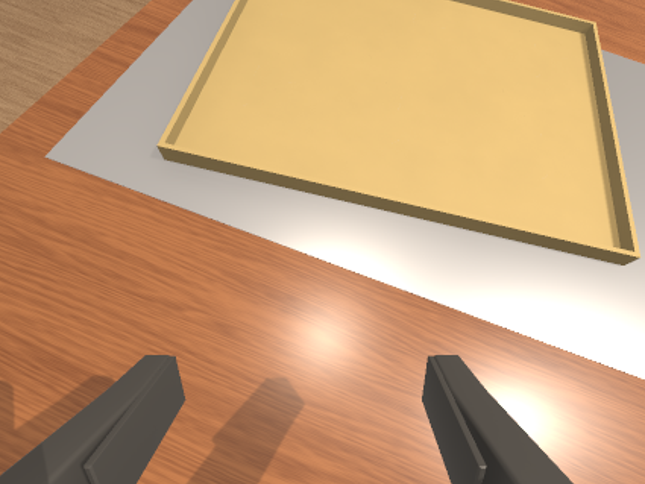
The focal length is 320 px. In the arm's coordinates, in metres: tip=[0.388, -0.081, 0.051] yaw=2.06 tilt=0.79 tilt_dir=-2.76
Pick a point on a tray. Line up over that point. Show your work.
Tray: at (412, 103)
Where the gripper would land, going straight down: (300, 392)
Error right in the picture: about 0.079 m
Error up in the picture: about 0.215 m
Picture right, in the arm's axes = (cos(yaw), sin(yaw)) = (cos(2.06), sin(2.06)) = (-0.470, 0.883)
Picture up, in the arm's axes = (-sin(yaw), cos(yaw)) = (-0.883, -0.470)
Move = error right * picture right + error up * picture up = 0.079 * (-0.470, 0.883) + 0.215 * (-0.883, -0.470) = (-0.227, -0.031) m
Target = tip + move = (0.388, -0.081) + (-0.227, -0.031) = (0.161, -0.112) m
Length of the move = sqrt((-0.227)^2 + (-0.031)^2) = 0.229 m
Lined up before the move (within 0.02 m)? 0.229 >= 0.02, so no
